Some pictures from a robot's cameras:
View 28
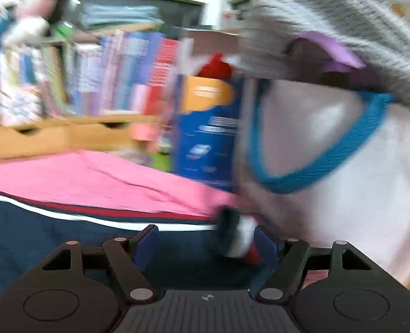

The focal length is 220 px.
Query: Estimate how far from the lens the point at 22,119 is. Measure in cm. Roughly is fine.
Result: 40
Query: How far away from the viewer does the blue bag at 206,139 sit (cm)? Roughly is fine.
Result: 32
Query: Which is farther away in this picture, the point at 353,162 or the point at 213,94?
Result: point at 213,94
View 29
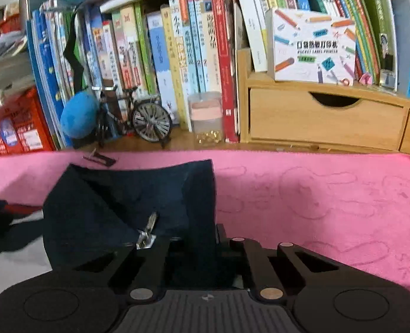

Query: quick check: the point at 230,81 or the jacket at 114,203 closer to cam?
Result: jacket at 114,203
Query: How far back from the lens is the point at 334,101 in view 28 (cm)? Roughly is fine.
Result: 13
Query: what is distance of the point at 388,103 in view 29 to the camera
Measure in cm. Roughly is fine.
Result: 21
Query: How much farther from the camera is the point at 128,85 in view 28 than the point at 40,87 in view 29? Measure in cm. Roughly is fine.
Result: 21
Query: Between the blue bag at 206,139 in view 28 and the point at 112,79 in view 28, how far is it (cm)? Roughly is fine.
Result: 34
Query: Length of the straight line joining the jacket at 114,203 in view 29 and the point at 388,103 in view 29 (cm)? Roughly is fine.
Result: 34
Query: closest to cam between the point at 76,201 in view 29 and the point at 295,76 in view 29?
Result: point at 76,201 in view 29
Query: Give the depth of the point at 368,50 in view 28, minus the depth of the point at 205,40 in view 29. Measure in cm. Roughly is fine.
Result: -18
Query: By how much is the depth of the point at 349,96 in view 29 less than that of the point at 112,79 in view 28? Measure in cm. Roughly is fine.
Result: 26
